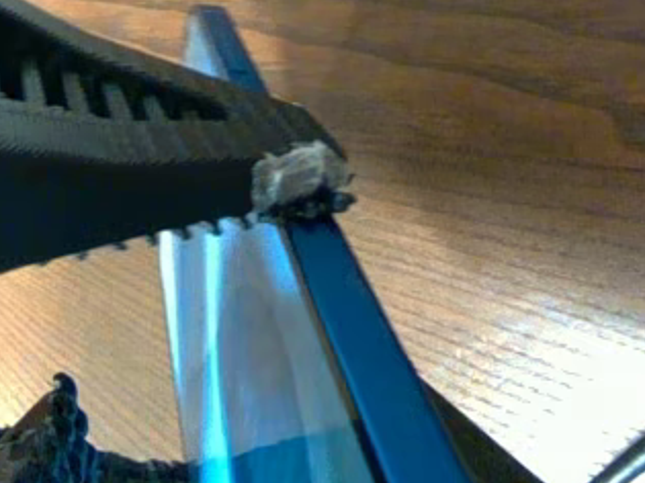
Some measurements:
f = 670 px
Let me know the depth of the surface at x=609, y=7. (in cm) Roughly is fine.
15 cm
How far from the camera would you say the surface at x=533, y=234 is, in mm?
166 mm
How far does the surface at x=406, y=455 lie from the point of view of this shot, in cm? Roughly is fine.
6 cm
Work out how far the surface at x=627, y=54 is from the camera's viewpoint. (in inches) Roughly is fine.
6 in
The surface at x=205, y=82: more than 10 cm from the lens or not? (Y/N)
N
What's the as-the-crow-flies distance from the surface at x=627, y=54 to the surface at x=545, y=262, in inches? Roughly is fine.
2 in
